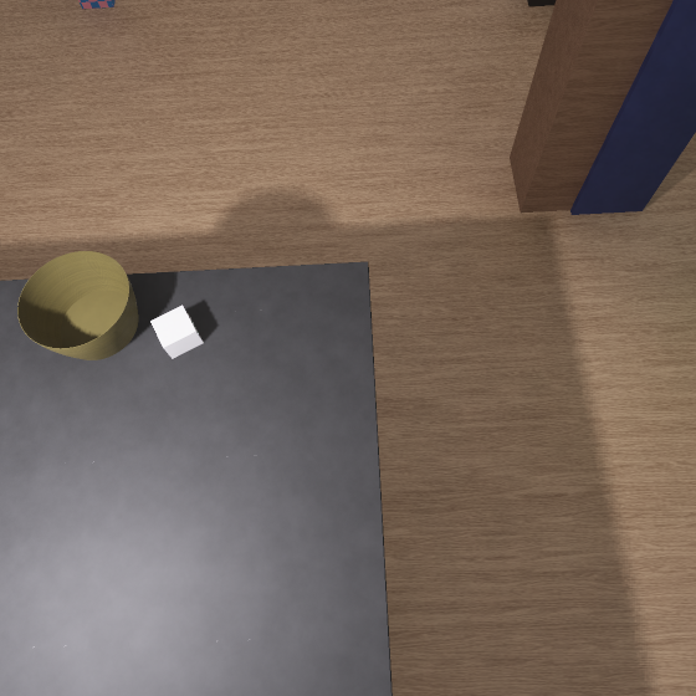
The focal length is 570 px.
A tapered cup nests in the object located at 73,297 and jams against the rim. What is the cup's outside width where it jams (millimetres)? 208 mm.
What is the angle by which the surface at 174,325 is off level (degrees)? 0°.
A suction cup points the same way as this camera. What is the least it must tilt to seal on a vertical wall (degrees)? 65°.
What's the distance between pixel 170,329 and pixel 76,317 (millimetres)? 236 mm.
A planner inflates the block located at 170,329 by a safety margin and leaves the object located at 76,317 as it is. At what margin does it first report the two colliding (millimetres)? 34 mm.
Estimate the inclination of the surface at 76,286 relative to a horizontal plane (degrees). 74°.
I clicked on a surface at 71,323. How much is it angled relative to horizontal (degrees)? 0°.
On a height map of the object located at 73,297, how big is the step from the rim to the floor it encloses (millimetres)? 109 mm.
